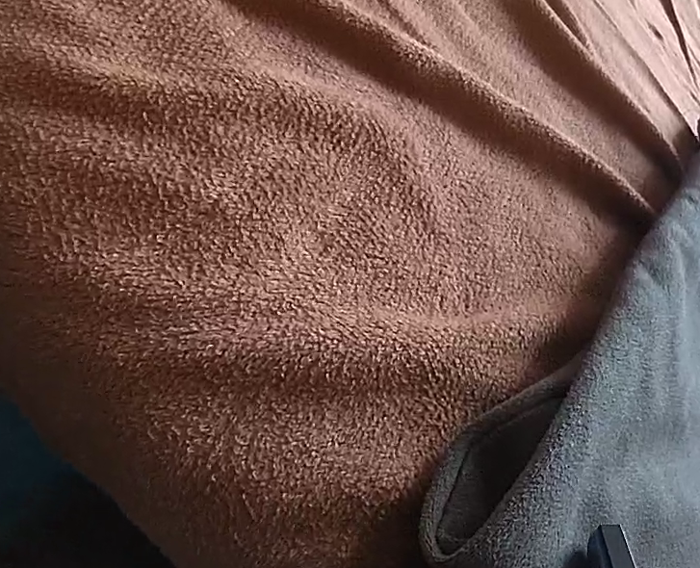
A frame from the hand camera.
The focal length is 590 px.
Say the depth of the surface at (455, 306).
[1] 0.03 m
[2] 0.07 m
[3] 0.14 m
3
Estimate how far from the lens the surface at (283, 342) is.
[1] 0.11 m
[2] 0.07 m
1
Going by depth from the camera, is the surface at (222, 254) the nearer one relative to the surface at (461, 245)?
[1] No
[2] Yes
2
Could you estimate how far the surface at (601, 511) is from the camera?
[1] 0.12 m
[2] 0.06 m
1
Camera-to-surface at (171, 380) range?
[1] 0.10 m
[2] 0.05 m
1
